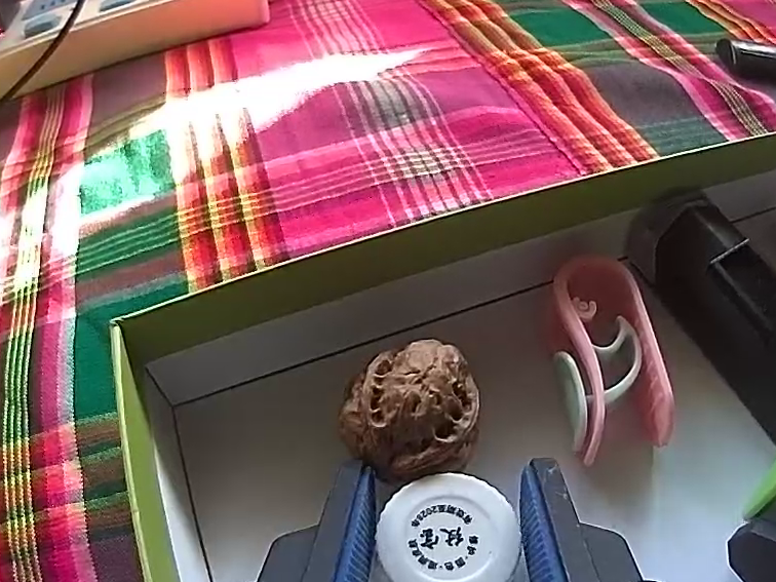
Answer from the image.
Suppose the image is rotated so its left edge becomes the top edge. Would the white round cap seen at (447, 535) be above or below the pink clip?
above

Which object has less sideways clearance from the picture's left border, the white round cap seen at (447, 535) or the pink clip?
the white round cap

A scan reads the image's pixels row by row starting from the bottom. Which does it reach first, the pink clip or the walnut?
the walnut

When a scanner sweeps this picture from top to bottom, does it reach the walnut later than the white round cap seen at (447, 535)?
no

